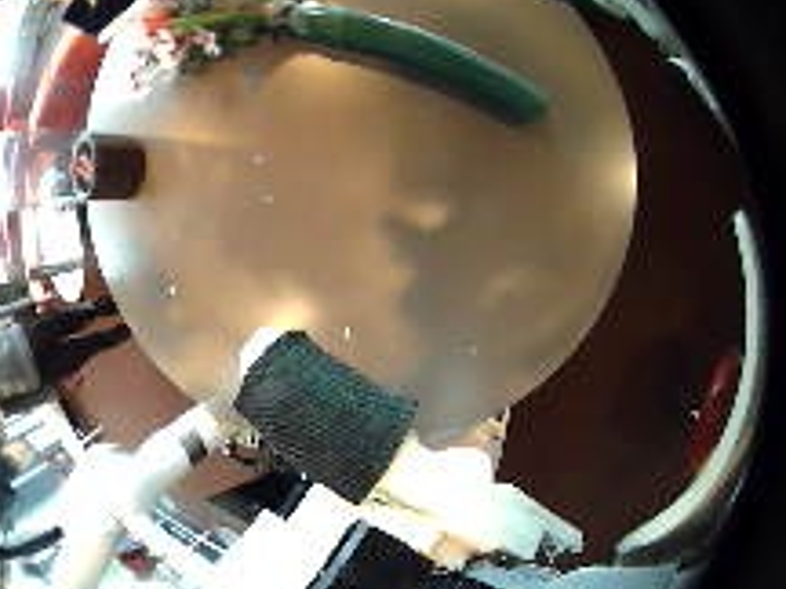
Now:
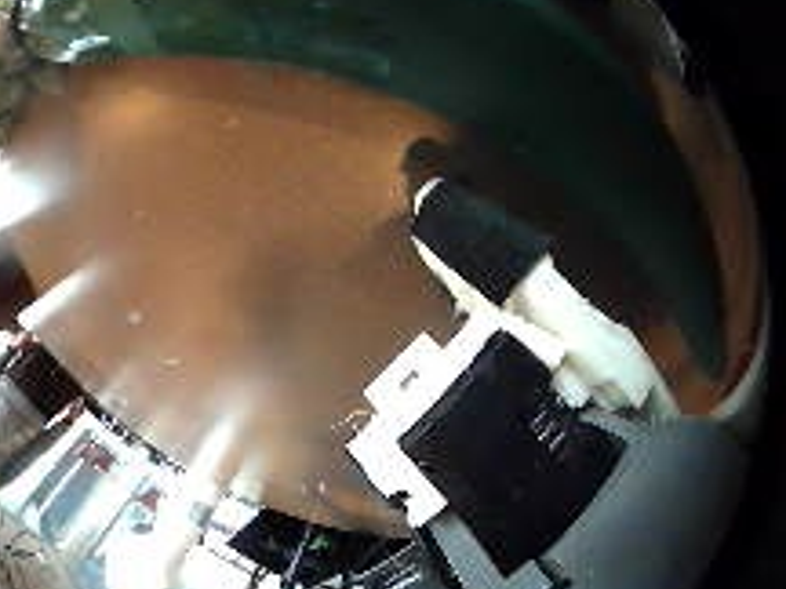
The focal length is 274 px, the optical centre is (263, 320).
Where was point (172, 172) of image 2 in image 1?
[321, 85]
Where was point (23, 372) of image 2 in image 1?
[35, 329]
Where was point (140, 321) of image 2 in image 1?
[257, 171]
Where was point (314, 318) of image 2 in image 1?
[369, 140]
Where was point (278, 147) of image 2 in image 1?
[364, 79]
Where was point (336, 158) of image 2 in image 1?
[382, 82]
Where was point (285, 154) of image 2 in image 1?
[366, 81]
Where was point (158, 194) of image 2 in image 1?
[310, 93]
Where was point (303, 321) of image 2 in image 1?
[364, 143]
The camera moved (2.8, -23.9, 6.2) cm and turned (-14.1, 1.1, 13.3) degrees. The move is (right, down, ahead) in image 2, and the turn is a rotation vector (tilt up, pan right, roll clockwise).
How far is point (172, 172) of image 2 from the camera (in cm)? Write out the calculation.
In image 1: (321, 85)
Lens distortion: too large to triangulate
Estimated depth ≈ 9.7 cm
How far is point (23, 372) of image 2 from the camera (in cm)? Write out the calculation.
In image 1: (35, 329)
Lens distortion: too large to triangulate
Estimated depth ≈ 111.1 cm
